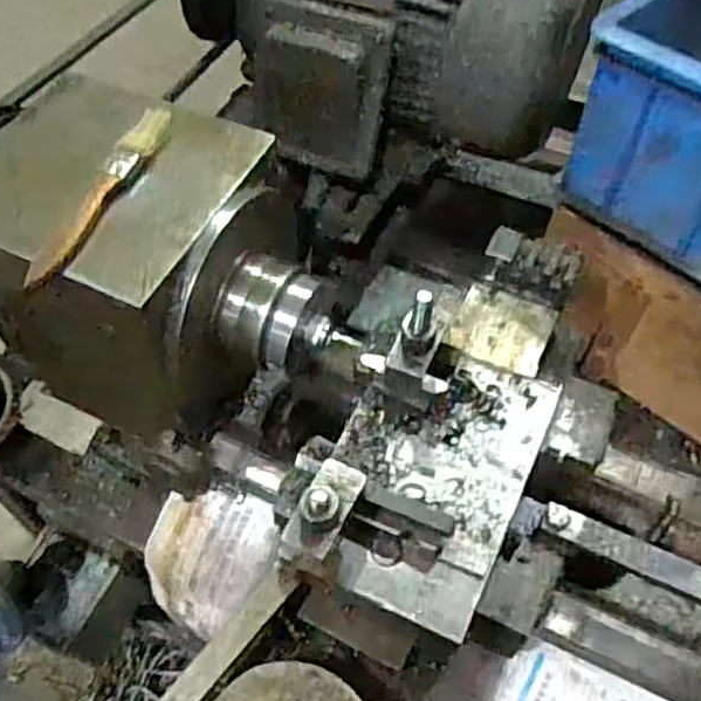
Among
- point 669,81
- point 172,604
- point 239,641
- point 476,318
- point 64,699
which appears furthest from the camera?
point 64,699

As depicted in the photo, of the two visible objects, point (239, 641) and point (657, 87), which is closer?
point (239, 641)

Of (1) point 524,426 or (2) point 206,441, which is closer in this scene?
(1) point 524,426

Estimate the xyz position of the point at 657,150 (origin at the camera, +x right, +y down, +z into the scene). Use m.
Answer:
(0.210, -0.138, 0.538)

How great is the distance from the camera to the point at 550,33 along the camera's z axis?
2.014ft

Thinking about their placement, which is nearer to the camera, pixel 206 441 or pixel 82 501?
pixel 206 441

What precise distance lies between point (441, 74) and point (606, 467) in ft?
1.155

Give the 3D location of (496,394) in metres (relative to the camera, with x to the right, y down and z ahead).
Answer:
(0.092, 0.029, 0.479)

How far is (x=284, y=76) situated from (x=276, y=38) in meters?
0.032

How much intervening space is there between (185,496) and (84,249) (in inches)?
10.65

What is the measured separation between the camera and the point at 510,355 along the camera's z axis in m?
0.545

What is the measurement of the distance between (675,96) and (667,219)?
9.3 cm

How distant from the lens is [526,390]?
0.481 metres

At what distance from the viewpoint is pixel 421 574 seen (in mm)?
412

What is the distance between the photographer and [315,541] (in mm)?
387

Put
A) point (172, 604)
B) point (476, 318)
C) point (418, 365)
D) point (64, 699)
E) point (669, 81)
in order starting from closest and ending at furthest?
point (418, 365), point (669, 81), point (476, 318), point (172, 604), point (64, 699)

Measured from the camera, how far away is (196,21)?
742 mm

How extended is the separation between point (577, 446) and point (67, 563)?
0.453m

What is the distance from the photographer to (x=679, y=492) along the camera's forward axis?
1.732ft

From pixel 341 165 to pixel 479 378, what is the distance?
10.27 inches

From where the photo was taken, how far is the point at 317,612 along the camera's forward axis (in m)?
0.440

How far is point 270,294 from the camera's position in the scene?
45.8cm

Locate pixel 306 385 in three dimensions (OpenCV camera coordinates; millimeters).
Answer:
(-44, 35, 704)
